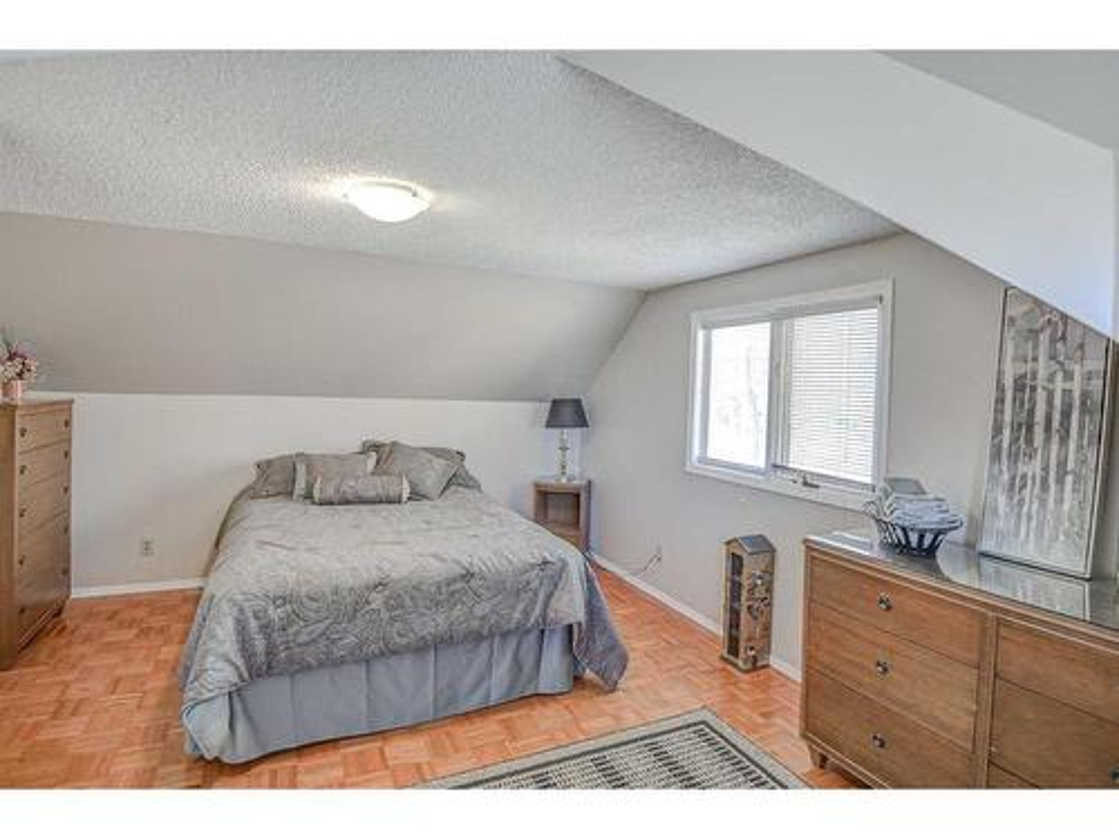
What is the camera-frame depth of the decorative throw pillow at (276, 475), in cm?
387.5
